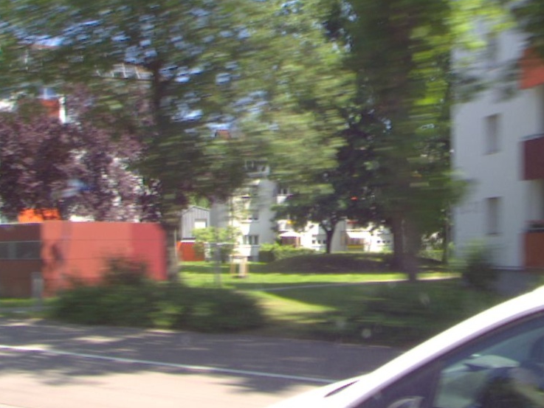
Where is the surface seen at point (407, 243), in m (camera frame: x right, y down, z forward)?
(2.15, 0.60, 11.36)

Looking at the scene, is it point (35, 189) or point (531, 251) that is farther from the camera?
point (35, 189)

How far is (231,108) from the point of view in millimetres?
15372

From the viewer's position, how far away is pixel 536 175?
68.8 feet

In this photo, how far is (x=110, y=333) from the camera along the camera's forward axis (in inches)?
470

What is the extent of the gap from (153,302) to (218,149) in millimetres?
4804

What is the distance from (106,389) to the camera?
759 centimetres

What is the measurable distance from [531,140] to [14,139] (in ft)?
92.1

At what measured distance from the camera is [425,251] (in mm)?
11655

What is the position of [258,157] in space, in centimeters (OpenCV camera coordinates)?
(-24, -87, 1445)

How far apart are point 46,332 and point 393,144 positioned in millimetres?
6716

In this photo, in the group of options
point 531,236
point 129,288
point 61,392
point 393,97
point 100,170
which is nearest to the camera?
point 61,392

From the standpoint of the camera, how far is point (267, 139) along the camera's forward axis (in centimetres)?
1557

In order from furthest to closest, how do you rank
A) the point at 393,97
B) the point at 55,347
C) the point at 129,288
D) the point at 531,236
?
the point at 531,236 → the point at 129,288 → the point at 393,97 → the point at 55,347

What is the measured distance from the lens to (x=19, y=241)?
74.1 ft

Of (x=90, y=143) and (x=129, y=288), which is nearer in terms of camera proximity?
(x=129, y=288)

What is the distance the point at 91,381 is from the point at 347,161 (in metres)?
40.6

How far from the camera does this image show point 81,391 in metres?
7.54

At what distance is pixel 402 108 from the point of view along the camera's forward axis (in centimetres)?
1129

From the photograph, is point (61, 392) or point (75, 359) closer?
point (61, 392)

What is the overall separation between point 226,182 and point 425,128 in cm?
669

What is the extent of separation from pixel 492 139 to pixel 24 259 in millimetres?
15422

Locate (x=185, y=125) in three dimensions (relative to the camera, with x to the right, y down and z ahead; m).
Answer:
(-1.75, -1.53, 15.17)
